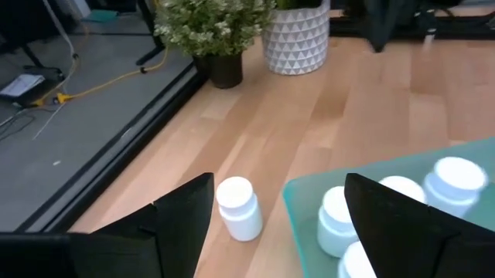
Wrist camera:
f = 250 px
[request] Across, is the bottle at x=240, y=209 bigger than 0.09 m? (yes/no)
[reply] no
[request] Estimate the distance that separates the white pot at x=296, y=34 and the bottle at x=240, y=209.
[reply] 0.334 m
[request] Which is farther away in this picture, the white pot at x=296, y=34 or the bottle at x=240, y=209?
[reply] the white pot
